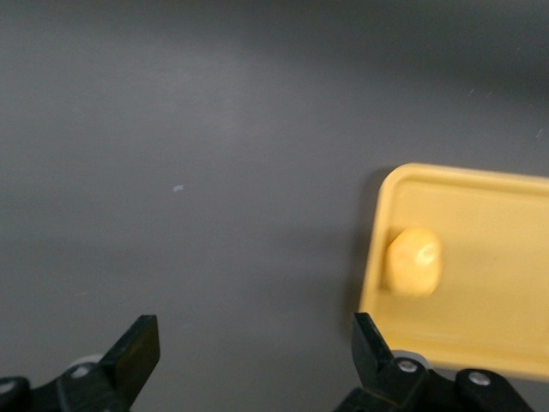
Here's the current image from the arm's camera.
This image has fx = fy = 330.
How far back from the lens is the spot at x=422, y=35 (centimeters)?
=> About 41.4 centimeters.
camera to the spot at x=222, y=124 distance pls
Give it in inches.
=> About 17.4 inches.
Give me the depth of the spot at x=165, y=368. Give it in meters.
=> About 0.501 meters.
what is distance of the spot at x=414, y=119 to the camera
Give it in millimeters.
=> About 430 millimeters.
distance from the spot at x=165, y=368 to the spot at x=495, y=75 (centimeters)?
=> About 61.3 centimeters.
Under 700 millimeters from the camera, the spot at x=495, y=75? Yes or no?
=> Yes.
